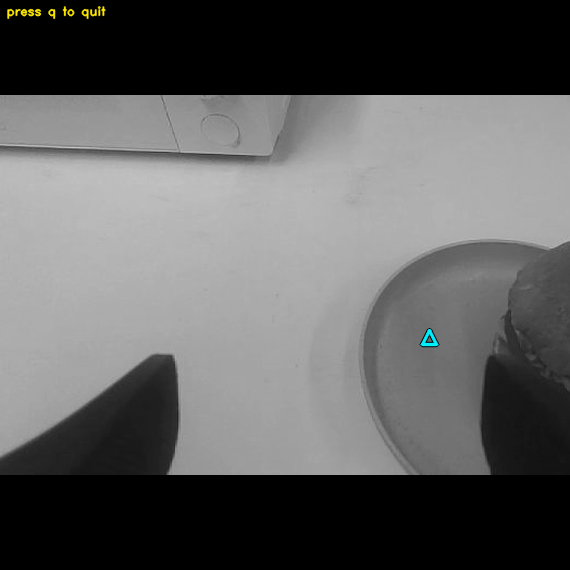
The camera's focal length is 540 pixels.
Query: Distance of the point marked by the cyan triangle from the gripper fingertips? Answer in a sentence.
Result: The fingertips are 0.291 m from the point marked by the cyan triangle.
